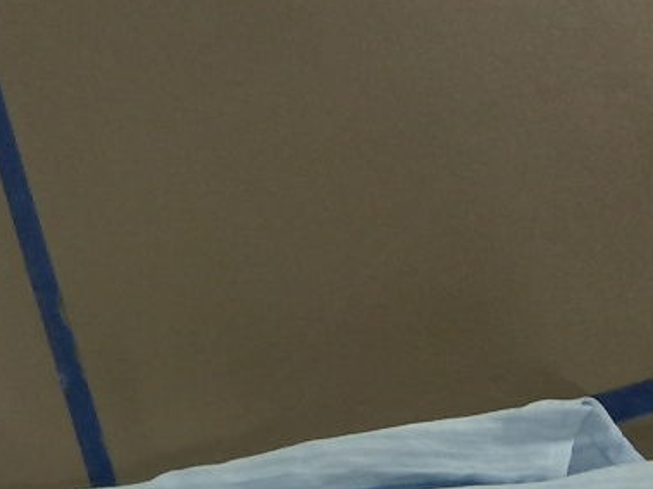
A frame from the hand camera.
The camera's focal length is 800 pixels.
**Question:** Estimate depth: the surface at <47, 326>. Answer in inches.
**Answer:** About 11.1 inches from the camera.

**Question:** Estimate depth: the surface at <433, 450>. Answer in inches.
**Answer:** About 9.3 inches from the camera.

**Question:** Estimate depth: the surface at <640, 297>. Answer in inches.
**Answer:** About 9.1 inches from the camera.

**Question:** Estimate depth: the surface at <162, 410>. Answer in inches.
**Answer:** About 10.5 inches from the camera.

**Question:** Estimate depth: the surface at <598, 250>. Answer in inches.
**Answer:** About 9.2 inches from the camera.

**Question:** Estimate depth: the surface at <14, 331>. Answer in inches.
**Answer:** About 11.2 inches from the camera.

